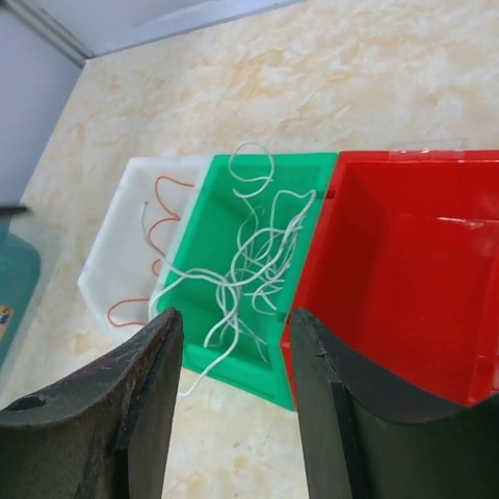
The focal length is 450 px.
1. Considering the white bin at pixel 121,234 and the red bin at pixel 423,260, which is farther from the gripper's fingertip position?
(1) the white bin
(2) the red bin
(1)
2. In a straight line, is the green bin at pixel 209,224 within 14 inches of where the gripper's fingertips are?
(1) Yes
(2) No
(1)
